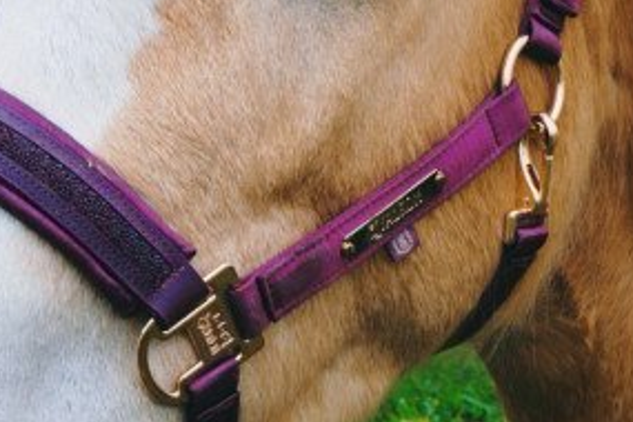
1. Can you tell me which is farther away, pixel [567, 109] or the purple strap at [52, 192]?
Pixel [567, 109].
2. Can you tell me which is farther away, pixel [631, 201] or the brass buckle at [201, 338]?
Pixel [631, 201].
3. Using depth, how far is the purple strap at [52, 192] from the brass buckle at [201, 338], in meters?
0.103 m.
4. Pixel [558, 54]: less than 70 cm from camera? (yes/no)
No.
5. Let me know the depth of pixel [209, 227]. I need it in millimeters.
968 mm.
